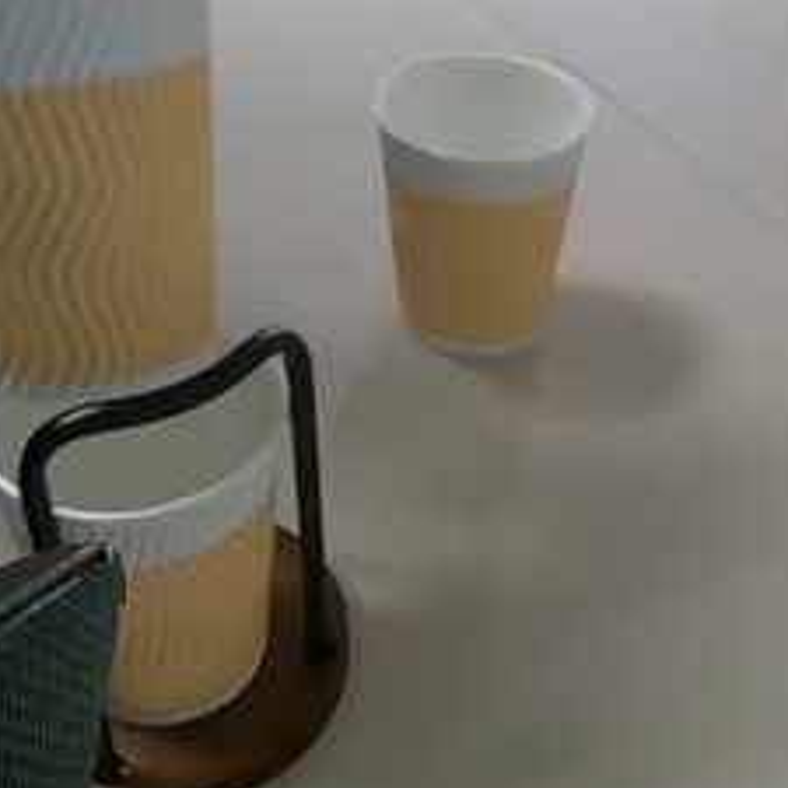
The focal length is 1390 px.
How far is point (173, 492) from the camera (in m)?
0.299
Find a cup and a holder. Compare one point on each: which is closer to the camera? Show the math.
Cup: at (481, 127), depth ≈ 46.7 cm
Holder: at (190, 765), depth ≈ 34.3 cm
Comparison: 34.3 < 46.7
Answer: holder
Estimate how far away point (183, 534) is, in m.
0.305
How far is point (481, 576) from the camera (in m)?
0.404
